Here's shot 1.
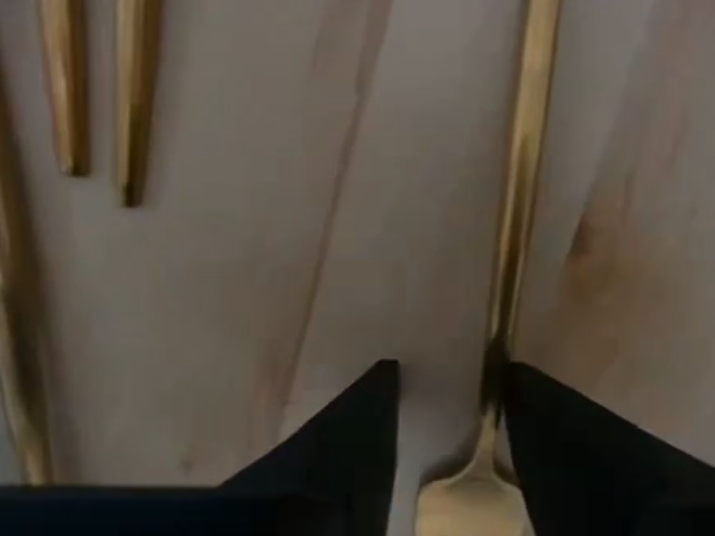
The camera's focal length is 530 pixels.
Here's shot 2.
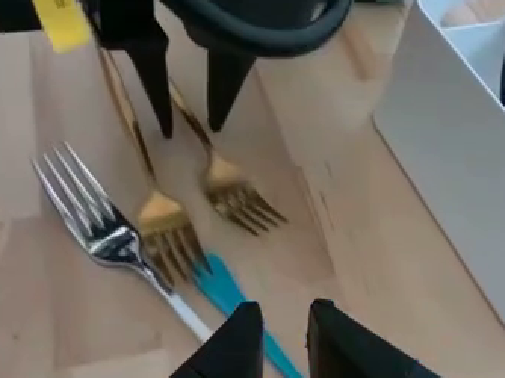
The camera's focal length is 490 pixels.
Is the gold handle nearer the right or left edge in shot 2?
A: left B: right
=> A
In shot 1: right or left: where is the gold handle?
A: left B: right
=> A
